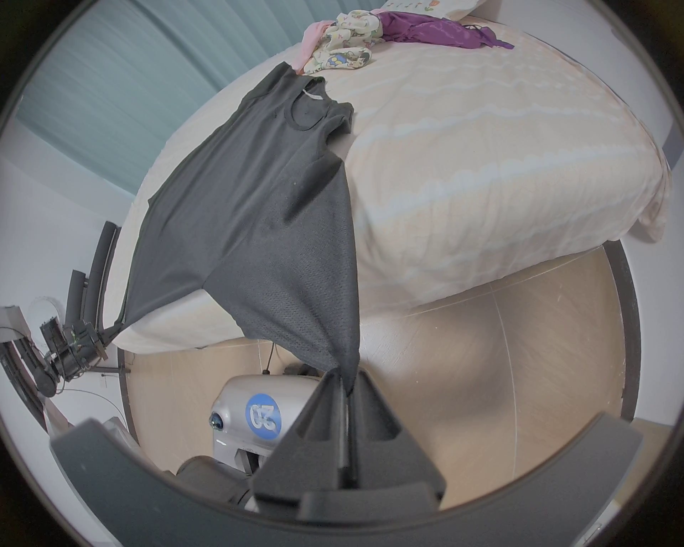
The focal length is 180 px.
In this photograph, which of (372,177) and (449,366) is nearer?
(372,177)

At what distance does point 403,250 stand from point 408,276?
0.134 ft

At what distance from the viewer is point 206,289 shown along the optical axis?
17.9cm

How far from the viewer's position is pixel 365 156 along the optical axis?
5.98 inches

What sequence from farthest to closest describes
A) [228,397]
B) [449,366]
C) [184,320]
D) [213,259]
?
[449,366] > [228,397] > [184,320] > [213,259]

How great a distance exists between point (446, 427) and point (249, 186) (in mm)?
703

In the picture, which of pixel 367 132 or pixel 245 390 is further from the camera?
pixel 245 390

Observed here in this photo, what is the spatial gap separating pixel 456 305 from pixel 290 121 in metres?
0.568

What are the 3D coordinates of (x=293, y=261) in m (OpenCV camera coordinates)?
(-0.034, -0.009, 0.129)

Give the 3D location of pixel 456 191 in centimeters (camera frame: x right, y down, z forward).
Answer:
(9.2, -6.5, 12.6)

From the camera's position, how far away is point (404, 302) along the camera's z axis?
0.809ft

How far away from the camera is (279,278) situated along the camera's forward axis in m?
0.134

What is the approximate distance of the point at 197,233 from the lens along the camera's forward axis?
0.210 m

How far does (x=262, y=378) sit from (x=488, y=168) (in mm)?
504

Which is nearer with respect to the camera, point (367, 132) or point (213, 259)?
point (367, 132)

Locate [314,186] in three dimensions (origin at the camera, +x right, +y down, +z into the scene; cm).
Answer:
(-2.2, -7.0, 14.0)

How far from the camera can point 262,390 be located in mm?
327

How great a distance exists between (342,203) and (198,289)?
0.207 meters

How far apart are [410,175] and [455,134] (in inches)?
2.78

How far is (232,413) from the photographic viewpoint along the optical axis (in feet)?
1.033

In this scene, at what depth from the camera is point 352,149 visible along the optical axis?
0.158 meters

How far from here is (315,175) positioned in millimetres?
137

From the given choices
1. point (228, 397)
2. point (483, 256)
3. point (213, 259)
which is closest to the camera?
point (483, 256)
